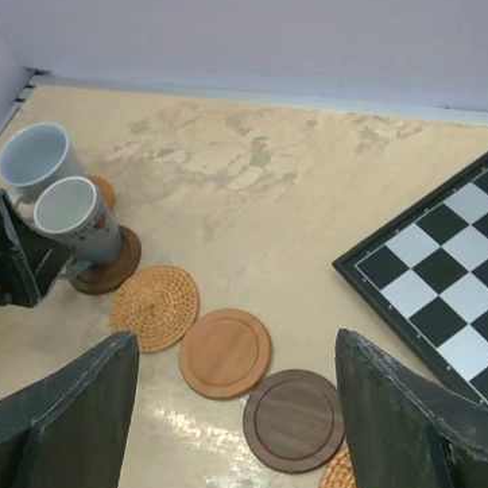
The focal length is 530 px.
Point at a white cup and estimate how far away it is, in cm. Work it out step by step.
Pixel: (70, 210)
Edge pixels: (48, 187), (115, 259)
Span in pixels = √((115 - 48)² + (259 - 187)²) = 98 px
True span ≈ 10.1 cm
Depth = focal length × true span / span in pixels = 530 × 10.1 / 98 = 54.6 cm
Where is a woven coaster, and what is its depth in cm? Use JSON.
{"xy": [157, 303], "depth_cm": 54.7}
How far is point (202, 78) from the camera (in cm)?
71.4
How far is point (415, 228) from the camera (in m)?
0.498
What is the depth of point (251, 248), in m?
0.557
